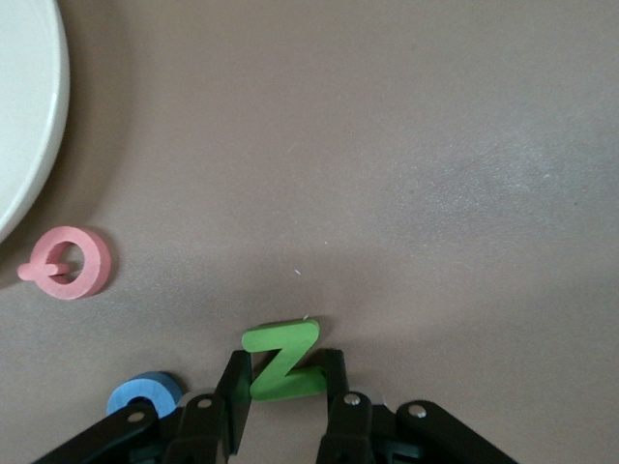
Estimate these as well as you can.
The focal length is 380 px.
Question: Distance of the spot at pixel x=101, y=134 from camera < 3 in? (yes/no)
Answer: No

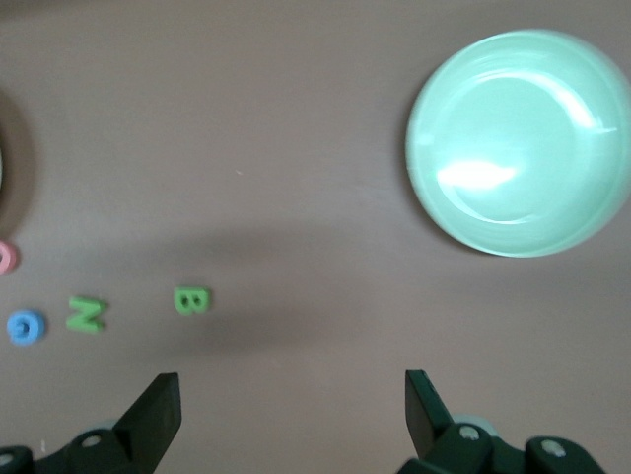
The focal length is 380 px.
Question: Distance of the spot at pixel x=308, y=78 from camera < 21 in? (yes/no)
Answer: Yes

